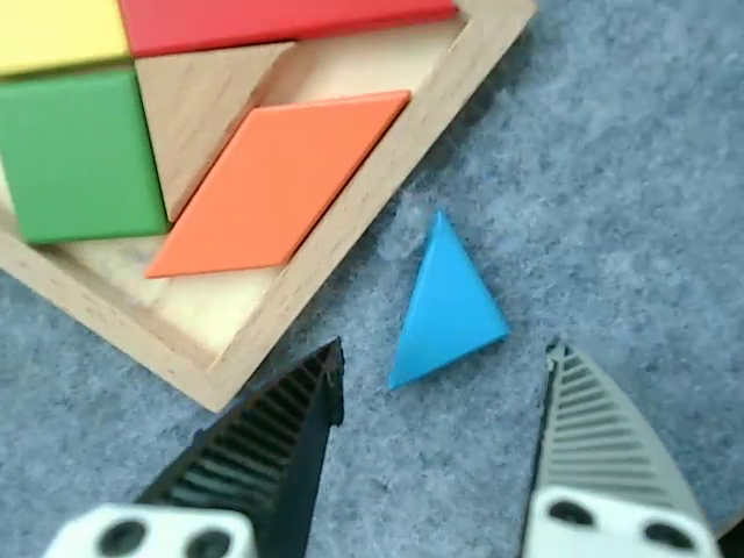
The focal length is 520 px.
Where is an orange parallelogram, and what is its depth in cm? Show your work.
Position in the image: (279, 176)
Edge pixels: (227, 145), (320, 216)
Size in pixels = √((320 − 227)² + (216 − 145)²) = 117 px
Actual size ≈ 2.6 cm
Distance from the camera = focal length × actual size ÷ size in pixels = 520 × 2.6 ÷ 117 = 11.6 cm
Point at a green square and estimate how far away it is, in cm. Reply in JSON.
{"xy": [76, 150], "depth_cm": 11.9}
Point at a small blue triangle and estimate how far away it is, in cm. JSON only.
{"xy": [446, 305], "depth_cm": 12.7}
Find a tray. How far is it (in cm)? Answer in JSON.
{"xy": [105, 315], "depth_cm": 13.2}
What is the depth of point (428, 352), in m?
0.130
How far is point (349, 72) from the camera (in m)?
0.117
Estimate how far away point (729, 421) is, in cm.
14.0
